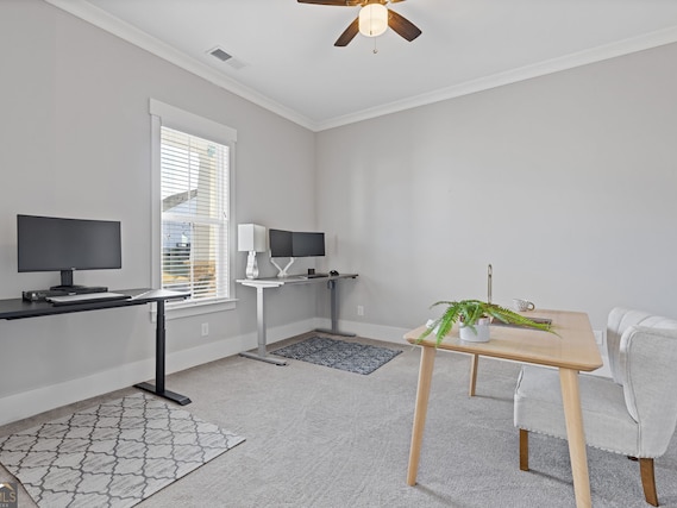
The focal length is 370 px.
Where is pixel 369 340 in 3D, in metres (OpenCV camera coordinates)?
(0.37, 1.06, 4.51)

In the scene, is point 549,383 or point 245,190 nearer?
point 549,383

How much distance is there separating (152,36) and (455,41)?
8.28 ft

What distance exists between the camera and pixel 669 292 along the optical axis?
10.2 ft

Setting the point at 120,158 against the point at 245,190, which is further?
the point at 245,190

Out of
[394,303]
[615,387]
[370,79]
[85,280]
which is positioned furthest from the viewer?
[394,303]

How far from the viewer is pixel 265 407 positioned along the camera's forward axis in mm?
2563

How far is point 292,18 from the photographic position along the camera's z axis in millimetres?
2766

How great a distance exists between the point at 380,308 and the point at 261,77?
2926 millimetres

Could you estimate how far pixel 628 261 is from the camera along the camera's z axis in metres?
3.24

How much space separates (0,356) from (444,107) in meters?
4.43

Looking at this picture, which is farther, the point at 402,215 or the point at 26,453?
the point at 402,215

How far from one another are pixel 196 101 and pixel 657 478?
13.7ft

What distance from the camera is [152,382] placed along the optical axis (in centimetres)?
299

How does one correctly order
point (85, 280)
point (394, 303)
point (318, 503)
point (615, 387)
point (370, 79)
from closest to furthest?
point (318, 503), point (615, 387), point (85, 280), point (370, 79), point (394, 303)

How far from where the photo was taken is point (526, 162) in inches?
145

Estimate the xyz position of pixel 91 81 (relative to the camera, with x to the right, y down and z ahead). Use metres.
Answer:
(-1.86, -1.30, 2.68)

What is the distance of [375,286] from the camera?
15.1 ft

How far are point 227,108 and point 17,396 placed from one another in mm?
3009

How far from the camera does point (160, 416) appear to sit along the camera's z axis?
2.36 meters

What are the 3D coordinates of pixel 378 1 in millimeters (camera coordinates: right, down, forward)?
(259, -1642, 2405)

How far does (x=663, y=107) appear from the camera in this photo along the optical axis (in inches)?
123

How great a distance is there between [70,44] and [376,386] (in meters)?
3.45
